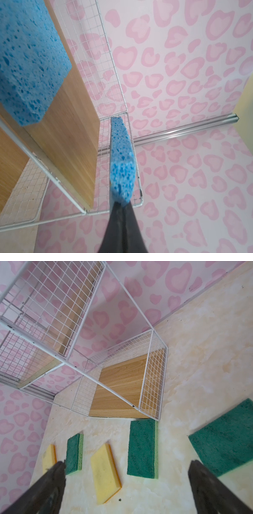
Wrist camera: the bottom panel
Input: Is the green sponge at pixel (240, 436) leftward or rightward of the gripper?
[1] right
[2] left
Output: 1
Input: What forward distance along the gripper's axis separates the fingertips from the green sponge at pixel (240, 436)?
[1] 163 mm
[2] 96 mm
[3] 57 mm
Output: 2
